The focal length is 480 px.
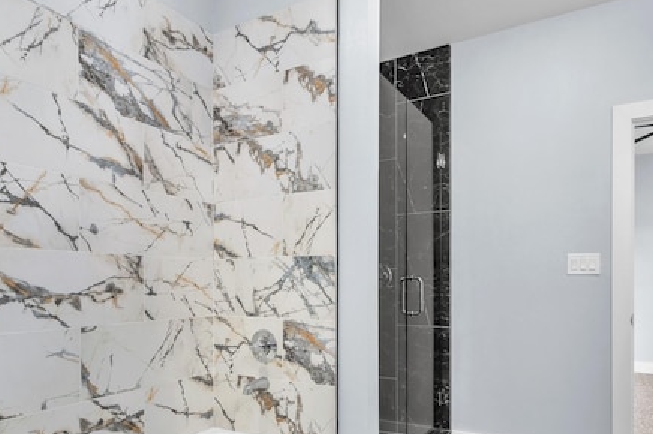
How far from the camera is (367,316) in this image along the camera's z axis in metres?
2.00

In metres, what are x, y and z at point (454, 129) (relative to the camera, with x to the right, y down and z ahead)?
(0.85, -0.57, 3.19)

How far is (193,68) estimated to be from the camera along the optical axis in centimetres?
246

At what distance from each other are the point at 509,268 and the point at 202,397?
1934 millimetres

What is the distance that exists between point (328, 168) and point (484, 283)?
1444mm

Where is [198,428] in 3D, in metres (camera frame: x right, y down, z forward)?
(-0.63, 1.05, 2.30)

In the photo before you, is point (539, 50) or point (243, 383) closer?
point (243, 383)

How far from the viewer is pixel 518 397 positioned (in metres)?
2.79

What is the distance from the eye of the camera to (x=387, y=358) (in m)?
2.36

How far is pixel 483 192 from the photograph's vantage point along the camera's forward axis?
304 centimetres

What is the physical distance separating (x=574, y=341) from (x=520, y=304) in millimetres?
361

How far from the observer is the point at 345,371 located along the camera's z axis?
203 centimetres

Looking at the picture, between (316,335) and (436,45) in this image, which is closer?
(316,335)

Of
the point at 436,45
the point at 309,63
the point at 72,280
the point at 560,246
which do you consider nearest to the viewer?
the point at 72,280

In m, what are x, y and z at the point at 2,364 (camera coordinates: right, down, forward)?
(-1.09, 0.50, 1.60)

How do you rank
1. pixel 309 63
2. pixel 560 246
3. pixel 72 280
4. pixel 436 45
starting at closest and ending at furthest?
pixel 72 280 < pixel 309 63 < pixel 560 246 < pixel 436 45

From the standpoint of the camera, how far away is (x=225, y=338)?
2.38m

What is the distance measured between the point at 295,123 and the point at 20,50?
3.49 ft

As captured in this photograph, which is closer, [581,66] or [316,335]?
[316,335]

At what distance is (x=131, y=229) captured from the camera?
2.07 m

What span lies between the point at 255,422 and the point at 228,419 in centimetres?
17

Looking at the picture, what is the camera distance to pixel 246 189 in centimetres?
239

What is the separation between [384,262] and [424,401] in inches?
43.2
